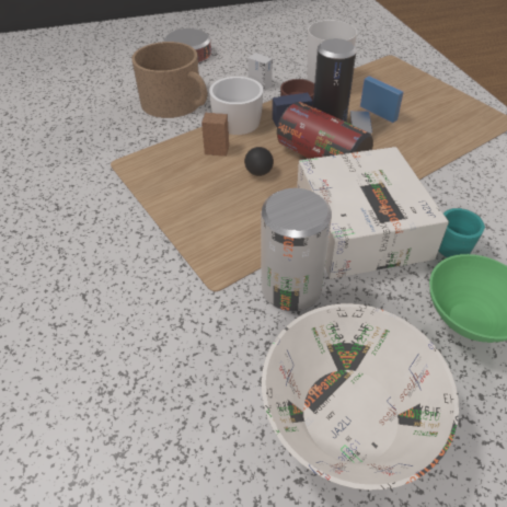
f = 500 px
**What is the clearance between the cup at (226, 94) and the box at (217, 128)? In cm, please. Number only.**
2.4

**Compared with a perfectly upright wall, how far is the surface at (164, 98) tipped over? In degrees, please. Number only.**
0

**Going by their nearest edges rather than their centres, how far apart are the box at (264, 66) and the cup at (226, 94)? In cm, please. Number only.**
6.5

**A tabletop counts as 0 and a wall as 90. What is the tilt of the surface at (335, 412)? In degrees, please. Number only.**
0

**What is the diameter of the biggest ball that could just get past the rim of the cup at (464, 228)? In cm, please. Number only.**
4.0

